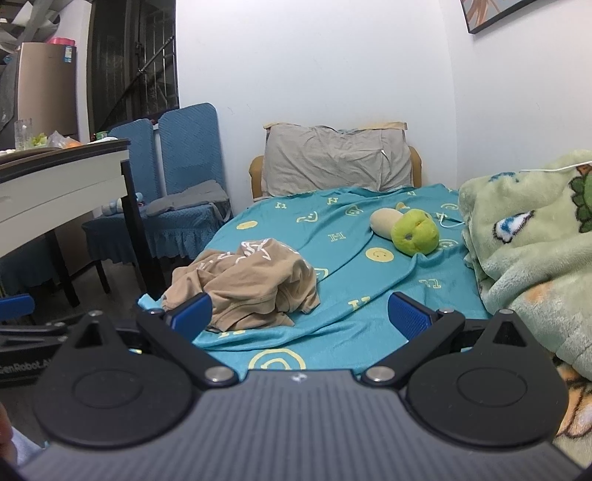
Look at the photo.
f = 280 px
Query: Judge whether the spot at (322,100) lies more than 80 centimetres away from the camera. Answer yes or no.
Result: yes
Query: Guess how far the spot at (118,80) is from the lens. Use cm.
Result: approximately 144 centimetres
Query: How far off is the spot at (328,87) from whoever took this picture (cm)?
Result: approximately 126 centimetres
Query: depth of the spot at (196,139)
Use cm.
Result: approximately 139 centimetres
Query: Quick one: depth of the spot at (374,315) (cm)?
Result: approximately 41 centimetres
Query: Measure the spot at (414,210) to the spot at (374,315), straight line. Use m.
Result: approximately 0.33 metres
